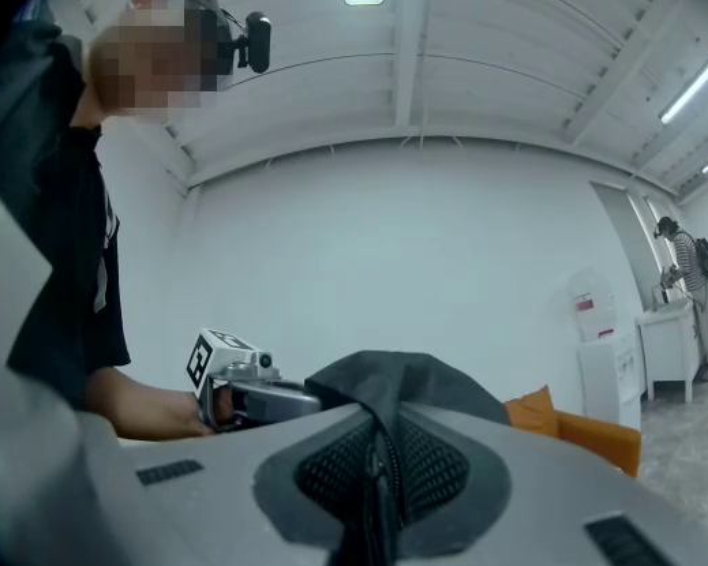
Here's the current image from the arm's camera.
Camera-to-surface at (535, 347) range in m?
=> Roughly 0.94 m.
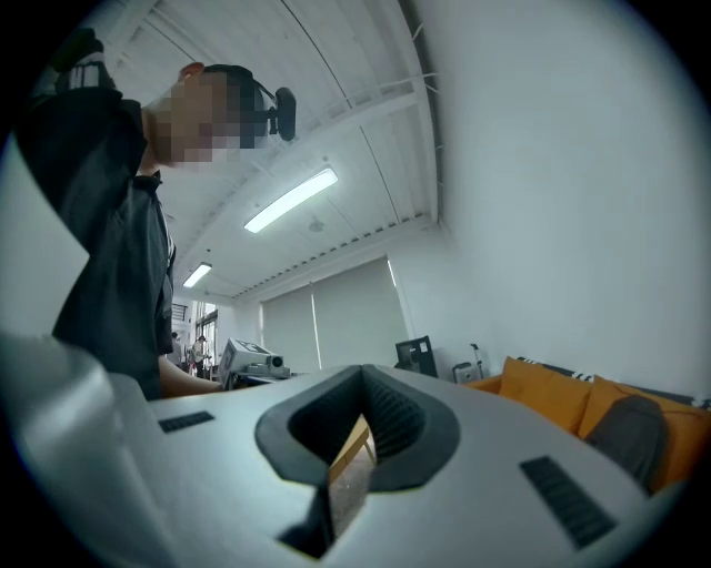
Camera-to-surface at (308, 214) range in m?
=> Roughly 2.11 m.
